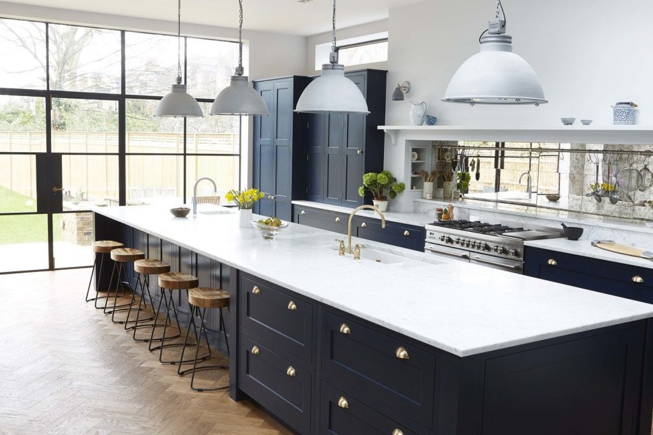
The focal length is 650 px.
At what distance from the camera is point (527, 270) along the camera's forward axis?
205 inches

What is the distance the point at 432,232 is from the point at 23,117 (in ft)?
16.4

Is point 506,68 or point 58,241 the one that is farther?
point 58,241

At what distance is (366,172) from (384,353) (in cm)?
464

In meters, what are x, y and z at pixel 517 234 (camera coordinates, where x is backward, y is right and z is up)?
(-5.55, 1.64, -0.14)

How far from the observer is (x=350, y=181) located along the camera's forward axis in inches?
298

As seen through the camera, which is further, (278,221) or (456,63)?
(456,63)

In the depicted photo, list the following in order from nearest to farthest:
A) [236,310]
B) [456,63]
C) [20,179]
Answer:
[236,310] < [456,63] < [20,179]

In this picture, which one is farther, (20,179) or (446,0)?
(20,179)

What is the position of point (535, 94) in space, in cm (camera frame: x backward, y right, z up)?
(-274, 88, 52)

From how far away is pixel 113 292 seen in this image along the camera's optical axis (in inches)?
276

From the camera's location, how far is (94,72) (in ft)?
26.3

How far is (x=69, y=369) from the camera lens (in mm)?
4684

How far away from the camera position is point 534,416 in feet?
9.00

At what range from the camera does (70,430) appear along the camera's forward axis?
371 centimetres

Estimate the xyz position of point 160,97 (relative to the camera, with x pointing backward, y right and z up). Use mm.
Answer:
(-8461, -2170, 1566)

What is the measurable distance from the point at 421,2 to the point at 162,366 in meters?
4.51

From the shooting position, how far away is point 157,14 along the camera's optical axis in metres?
7.75

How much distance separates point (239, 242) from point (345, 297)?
1799mm

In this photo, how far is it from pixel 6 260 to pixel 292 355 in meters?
5.62

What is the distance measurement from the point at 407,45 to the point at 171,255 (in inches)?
134

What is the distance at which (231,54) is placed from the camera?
352 inches

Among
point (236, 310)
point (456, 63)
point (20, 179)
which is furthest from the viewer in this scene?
point (20, 179)
